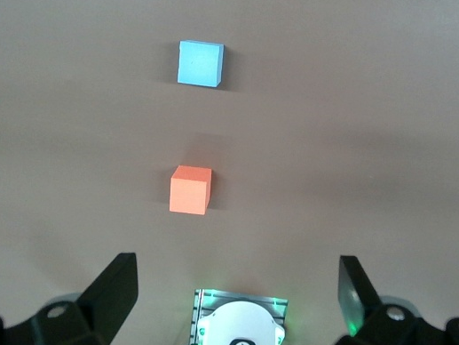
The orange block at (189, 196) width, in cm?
Approx. 6.5 cm
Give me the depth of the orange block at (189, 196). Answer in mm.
Approx. 580 mm
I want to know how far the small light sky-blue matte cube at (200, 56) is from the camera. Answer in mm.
Approx. 514 mm
